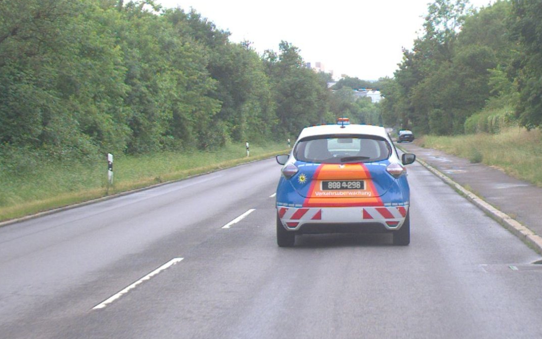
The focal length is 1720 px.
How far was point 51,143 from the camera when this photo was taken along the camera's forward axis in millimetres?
57740

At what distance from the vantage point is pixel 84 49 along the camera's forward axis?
5949 cm

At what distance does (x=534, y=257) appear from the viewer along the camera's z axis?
64.8ft

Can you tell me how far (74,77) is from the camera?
57725 millimetres

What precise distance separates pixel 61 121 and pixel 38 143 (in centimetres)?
389

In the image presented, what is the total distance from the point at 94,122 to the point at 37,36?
19964mm

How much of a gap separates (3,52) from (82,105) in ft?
22.0

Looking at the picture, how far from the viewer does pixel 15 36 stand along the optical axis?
5030 cm

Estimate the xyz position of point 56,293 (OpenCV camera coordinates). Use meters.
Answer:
(-2.01, 1.15, 16.27)

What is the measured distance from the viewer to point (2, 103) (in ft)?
180

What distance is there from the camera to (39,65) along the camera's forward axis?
55575 millimetres

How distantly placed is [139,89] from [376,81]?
56499 mm

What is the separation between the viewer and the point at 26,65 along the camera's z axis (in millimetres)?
55193

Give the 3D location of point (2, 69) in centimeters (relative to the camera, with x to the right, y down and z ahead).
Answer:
(-792, -293, 5128)

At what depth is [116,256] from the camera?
21.0 m

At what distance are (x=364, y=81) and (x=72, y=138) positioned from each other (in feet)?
126

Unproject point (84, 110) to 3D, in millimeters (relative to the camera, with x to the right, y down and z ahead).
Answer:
(-6244, -1973, 58014)
